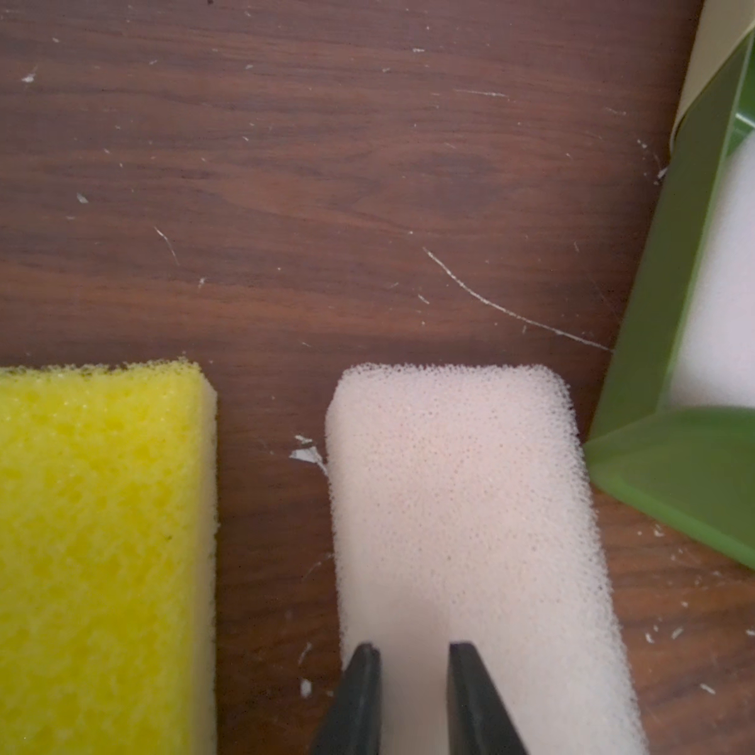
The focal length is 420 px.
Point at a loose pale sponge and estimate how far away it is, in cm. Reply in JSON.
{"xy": [457, 525], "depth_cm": 11.4}
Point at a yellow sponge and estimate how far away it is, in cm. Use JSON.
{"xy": [34, 555], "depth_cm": 9.8}
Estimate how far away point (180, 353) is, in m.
0.138
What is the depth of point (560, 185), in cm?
18.7
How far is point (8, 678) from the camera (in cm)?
9.2
